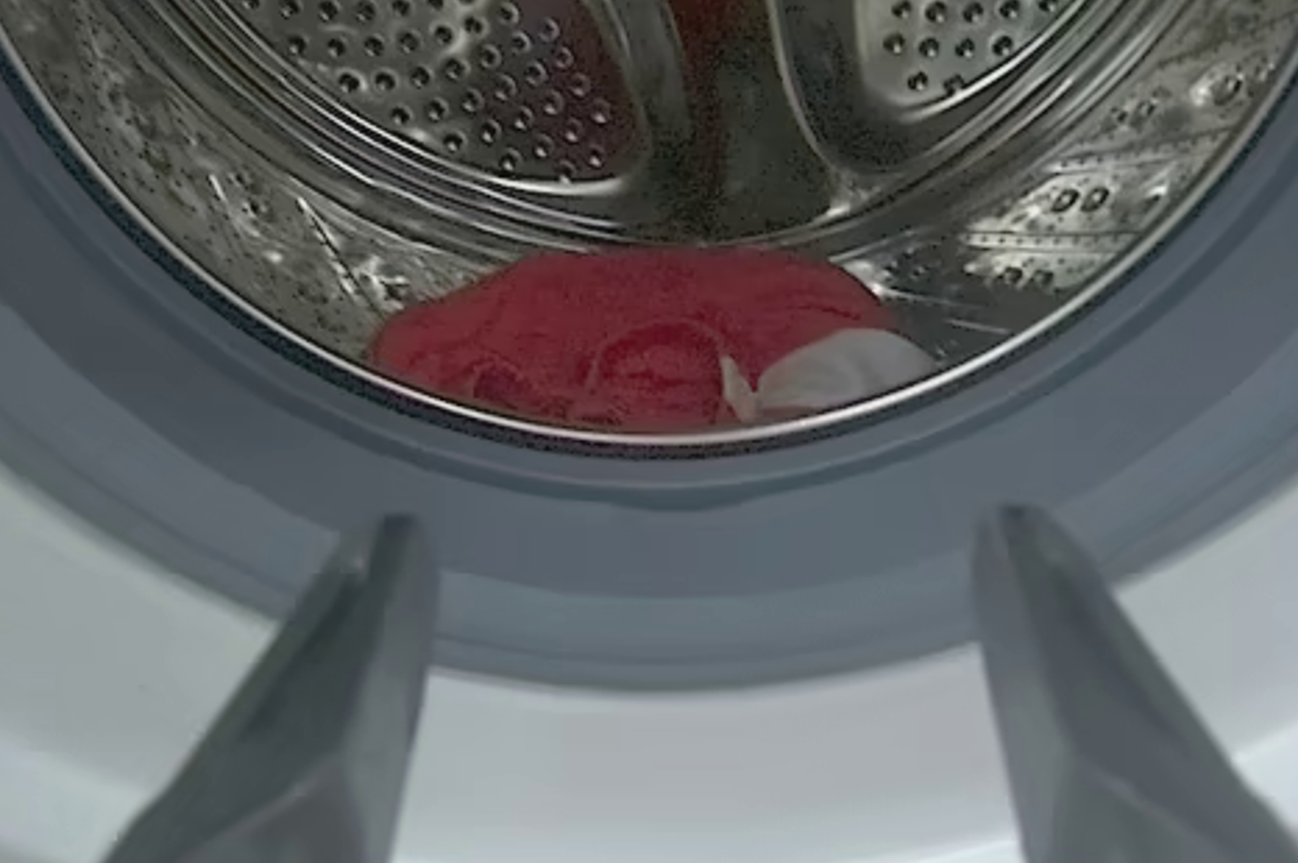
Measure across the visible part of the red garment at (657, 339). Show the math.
Physical size ≈ 12.2 cm
Opposite edges: (374, 339), (814, 339)
Size in the image = 814 − 374 = 440 px
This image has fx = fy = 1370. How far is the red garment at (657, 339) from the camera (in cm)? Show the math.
Depth = focal length × physical size ÷ size in the image = 1370 × 12.2 ÷ 440 = 38.0 cm
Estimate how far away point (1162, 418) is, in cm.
29.4
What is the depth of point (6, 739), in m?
0.319
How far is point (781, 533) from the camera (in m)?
0.330
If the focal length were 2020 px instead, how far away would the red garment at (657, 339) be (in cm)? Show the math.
Depth = focal length × physical size ÷ size in the image = 2020 × 12.2 ÷ 440 = 56.0 cm
